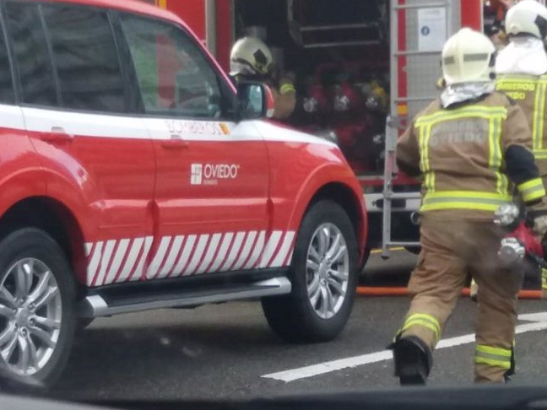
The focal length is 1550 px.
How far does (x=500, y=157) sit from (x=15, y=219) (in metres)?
2.10

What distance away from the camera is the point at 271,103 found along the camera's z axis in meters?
8.35

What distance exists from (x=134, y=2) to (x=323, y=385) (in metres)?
2.19

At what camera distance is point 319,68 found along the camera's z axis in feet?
37.5

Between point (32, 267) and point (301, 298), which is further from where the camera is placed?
point (301, 298)

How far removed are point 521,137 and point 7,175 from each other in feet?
7.11

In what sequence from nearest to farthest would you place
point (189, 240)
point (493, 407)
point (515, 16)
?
point (493, 407), point (189, 240), point (515, 16)

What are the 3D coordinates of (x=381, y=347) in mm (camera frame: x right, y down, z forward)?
(606, 800, 8659)

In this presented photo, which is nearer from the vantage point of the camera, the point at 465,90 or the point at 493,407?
the point at 493,407

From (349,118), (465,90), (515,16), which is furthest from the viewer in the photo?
(349,118)

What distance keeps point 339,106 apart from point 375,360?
134 inches

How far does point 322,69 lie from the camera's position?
1143cm

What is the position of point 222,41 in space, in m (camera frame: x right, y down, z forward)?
(-0.38, -1.22, 11.63)

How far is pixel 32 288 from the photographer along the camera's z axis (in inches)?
268

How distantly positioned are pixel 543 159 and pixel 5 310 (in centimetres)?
386

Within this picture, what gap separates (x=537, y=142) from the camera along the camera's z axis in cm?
918

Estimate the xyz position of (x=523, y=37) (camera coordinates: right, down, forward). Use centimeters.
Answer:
(150, -100, 920)

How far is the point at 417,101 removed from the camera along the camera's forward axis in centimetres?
1036

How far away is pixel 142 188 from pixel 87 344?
6.22ft

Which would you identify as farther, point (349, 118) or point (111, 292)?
point (349, 118)

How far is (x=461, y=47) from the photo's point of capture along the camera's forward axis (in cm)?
650

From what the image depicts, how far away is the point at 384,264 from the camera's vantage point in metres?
13.5

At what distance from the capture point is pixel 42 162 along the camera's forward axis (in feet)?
22.2
